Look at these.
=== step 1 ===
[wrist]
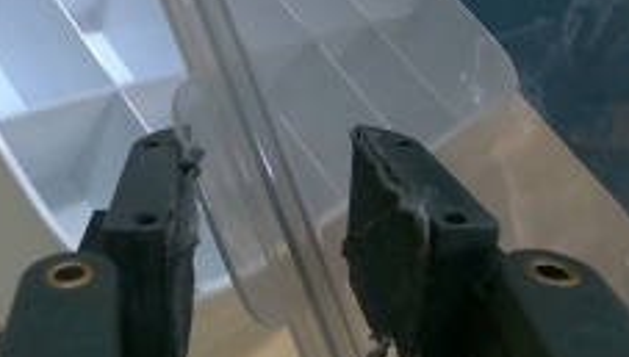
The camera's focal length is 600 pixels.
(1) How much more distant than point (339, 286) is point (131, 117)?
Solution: Looks like 4.0 in.
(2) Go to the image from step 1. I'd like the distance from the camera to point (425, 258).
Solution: It's roughly 3.0 in from the lens.
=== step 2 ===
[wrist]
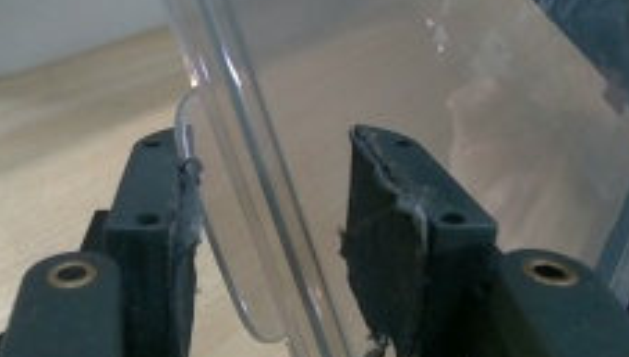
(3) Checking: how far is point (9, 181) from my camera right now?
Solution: That's 6.6 in.
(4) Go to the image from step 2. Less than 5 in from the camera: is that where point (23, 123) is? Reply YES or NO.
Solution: NO
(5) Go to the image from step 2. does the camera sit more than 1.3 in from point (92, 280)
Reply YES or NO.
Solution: YES
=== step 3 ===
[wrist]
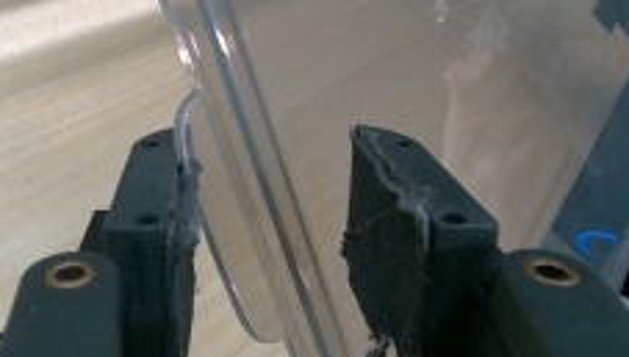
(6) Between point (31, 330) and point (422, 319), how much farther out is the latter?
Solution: Estimated 0.8 in.
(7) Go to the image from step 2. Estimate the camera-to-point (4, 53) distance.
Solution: The camera is 6.7 in from point (4, 53).
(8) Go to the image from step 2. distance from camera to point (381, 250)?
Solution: Around 3.5 in.
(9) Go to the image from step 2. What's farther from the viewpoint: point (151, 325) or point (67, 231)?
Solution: Point (67, 231), it's more distant.
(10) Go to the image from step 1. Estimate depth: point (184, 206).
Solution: Around 3.4 in.
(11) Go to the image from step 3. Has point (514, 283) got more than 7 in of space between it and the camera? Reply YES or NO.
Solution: NO
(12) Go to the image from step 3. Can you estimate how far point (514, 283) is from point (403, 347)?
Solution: I'd say 0.8 in.
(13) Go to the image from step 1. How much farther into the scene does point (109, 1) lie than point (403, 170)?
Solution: Estimated 7.2 in.
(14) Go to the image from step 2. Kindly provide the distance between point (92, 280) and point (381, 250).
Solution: About 1.6 in, straight-line.
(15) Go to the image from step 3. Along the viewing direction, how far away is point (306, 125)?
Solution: I'd say 5.0 in.
